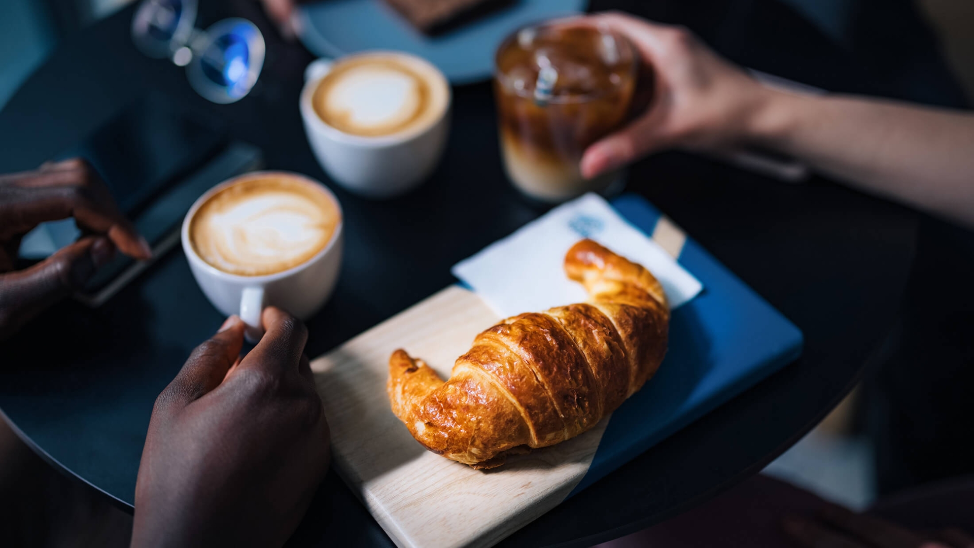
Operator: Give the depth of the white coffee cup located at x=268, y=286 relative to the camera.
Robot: 479 mm
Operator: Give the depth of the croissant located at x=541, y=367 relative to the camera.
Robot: 430 mm
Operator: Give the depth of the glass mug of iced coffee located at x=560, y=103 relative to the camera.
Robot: 538 mm
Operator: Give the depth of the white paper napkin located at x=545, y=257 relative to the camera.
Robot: 537 mm
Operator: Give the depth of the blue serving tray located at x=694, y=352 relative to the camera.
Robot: 493 mm
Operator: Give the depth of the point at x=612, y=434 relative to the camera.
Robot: 457 mm
